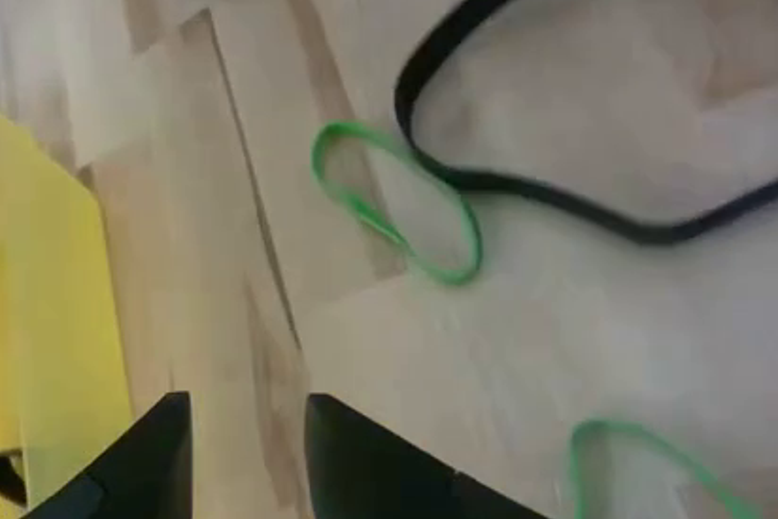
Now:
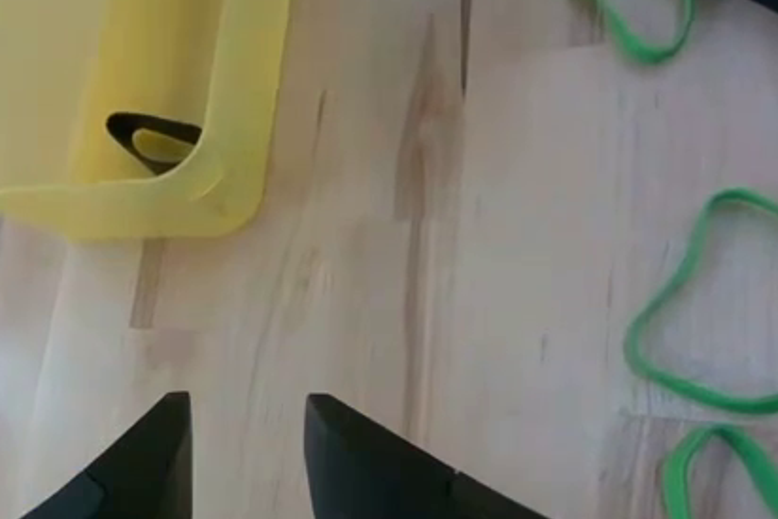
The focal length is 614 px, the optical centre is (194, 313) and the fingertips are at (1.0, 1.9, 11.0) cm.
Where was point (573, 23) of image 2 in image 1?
[371, 250]
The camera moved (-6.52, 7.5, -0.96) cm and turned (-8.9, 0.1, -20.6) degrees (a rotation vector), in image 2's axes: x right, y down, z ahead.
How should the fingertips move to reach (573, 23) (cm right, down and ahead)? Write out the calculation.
Same point in image 1: (371, 250)
Lens distortion: small
Without the rotation = (371, 250) rotated by (8.9, -0.1, 20.6) degrees = (402, 222)
Disparity in y = 222 − 23 = 199 px
Pixels from centre = 222 − 313 = -91 px
Depth = (focal length × move down − pixels from centre × move ahead) / disparity = (614 × 7.5 − (-91) × (-0.96)) / 199 = (4605 − 87.36) / 199 = 4517.64 / 199 = 22.7 cm
Right of the camera ≈ 14.2 cm
Down from the camera ≈ -10.9 cm
From the fingertips = (right, down, depth) − fingertips = (14.2, -10.9, 22.7) − (1.0, 1.9, 11.0) = (13.2, -12.8, 11.7) cm
If I closed now, would that point be between the fingertips? no
